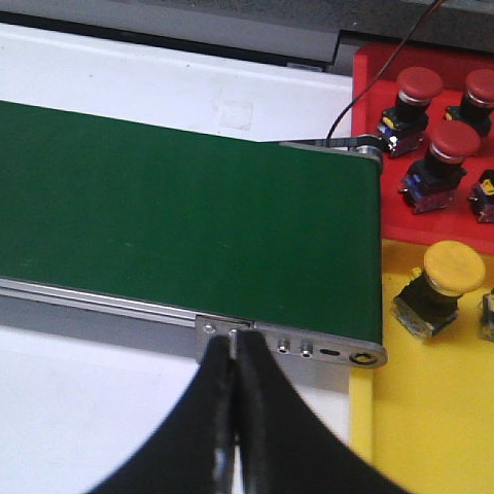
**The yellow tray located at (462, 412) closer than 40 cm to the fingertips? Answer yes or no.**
yes

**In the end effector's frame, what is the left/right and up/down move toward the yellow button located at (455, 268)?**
13.8 cm to the right, 5.9 cm down

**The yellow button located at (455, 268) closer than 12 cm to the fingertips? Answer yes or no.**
no

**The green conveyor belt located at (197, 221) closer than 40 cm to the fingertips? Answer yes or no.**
yes

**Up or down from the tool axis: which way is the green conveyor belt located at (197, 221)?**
down

